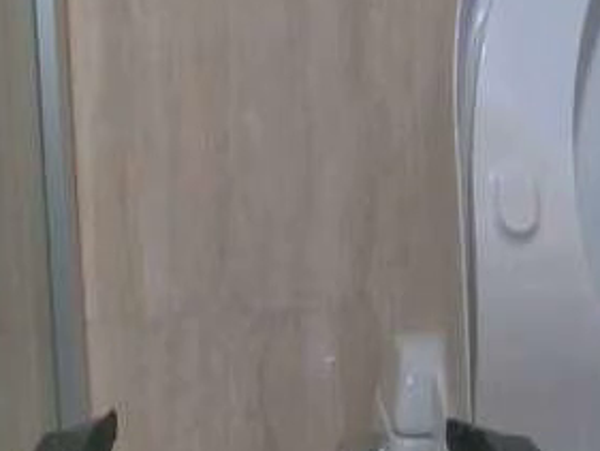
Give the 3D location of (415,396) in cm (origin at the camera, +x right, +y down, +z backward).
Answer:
(11.1, 12.7, -69.5)

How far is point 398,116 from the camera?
84.6 centimetres

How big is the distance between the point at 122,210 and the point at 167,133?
0.290 feet

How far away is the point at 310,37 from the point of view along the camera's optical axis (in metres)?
0.837

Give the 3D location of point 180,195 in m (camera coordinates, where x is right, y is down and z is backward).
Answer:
(-0.148, -0.028, -0.829)

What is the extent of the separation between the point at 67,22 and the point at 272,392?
41.6cm

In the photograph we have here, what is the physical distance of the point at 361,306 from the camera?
2.763ft

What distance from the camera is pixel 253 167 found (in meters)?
0.834

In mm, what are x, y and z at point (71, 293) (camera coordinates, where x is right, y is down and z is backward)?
(-275, 61, -808)

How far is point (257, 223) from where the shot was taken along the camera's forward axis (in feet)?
2.734

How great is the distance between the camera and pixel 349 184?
0.840 metres

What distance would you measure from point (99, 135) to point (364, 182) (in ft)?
1.062

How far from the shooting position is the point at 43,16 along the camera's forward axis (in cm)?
76.9

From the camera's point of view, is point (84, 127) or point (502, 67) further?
point (84, 127)

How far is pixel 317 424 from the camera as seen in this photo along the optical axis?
83.4 cm

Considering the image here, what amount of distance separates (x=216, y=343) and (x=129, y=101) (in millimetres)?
243

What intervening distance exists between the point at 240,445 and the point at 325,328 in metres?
0.147

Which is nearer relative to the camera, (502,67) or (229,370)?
(502,67)

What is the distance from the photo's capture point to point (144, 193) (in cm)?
82.7

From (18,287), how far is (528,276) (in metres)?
0.512

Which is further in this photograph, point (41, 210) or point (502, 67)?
point (41, 210)
